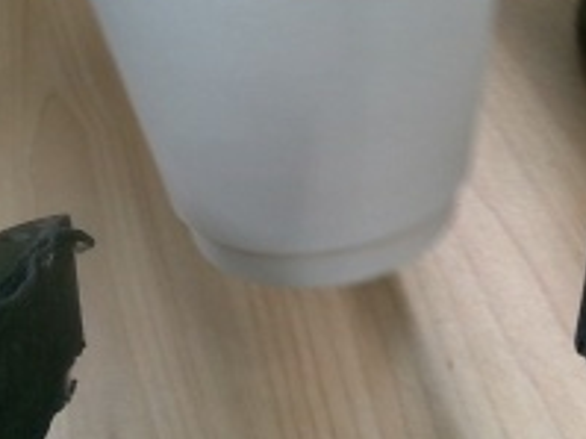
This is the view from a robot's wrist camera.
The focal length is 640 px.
* **Euclidean distance the point at [572, 25] to the point at [75, 166] (cm):** 17.5
* **the point at [499, 39] depth (from camera) (cm):** 21.7
* **estimated depth of the point at [401, 275] (cm):** 18.5
* **the point at [166, 334] camera range (cm):** 18.7
* **Euclidean distance the point at [401, 275] to the point at [166, 334] (cm):** 7.1
* **the point at [572, 25] camera depth (cm):** 21.4
